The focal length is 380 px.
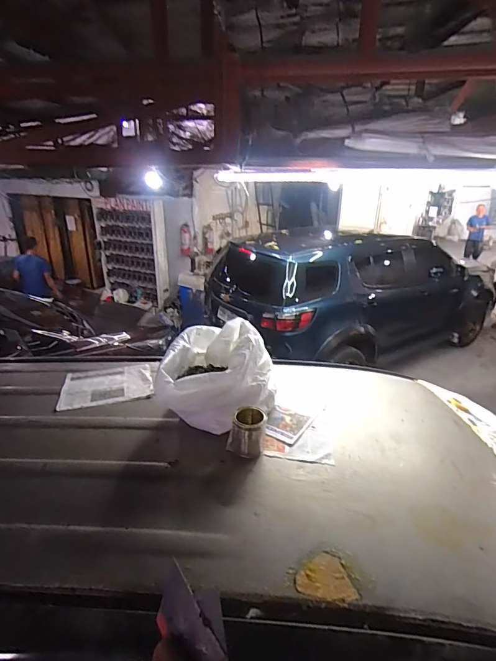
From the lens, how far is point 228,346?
1.38 m

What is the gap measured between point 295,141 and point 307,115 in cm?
29.5

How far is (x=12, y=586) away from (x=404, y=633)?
0.79m

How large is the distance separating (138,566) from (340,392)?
0.96 metres

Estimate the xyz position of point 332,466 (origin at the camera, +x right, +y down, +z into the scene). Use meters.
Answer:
(0.245, 0.393, 1.087)

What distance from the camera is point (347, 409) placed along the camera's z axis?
1.39 metres

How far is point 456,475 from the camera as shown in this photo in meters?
1.12

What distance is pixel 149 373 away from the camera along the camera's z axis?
1.57 m

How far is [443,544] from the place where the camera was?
35.35 inches

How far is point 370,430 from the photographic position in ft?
4.12

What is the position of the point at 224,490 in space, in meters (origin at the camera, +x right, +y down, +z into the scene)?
(-0.062, 0.422, 0.992)

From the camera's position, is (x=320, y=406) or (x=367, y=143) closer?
(x=320, y=406)

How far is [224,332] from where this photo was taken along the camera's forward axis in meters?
1.41

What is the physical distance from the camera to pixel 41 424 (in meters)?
1.29

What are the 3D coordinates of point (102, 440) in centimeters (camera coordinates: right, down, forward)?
(-49.0, 37.1, 127.0)

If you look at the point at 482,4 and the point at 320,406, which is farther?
the point at 482,4

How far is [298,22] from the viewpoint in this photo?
1.63 metres

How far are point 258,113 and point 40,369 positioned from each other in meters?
1.52

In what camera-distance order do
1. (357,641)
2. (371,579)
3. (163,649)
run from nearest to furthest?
(163,649)
(357,641)
(371,579)

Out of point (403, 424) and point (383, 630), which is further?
point (403, 424)

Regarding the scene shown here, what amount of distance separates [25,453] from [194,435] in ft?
1.86

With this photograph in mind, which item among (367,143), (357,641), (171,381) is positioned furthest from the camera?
(367,143)

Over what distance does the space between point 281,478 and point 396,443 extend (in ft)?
1.39
